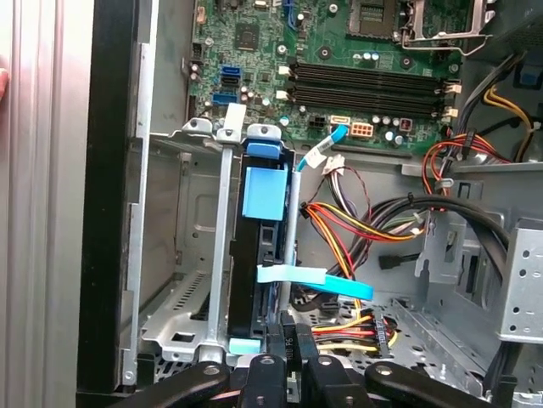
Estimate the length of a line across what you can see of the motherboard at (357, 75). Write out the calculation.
Physical size ≈ 23.5 cm
Edges: (191, 68), (456, 80)
Size in the image = √((456 − 191)² + (80 − 68)²) = 265 px
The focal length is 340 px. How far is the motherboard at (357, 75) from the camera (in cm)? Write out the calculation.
Depth = focal length × physical size ÷ size in the image = 340 × 23.5 ÷ 265 = 30.2 cm
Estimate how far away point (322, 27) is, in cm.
30.2
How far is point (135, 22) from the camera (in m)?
0.15
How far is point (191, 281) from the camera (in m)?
0.29
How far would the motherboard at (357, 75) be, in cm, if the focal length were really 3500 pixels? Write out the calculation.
Depth = focal length × physical size ÷ size in the image = 3500 × 23.5 ÷ 265 = 310.4 cm
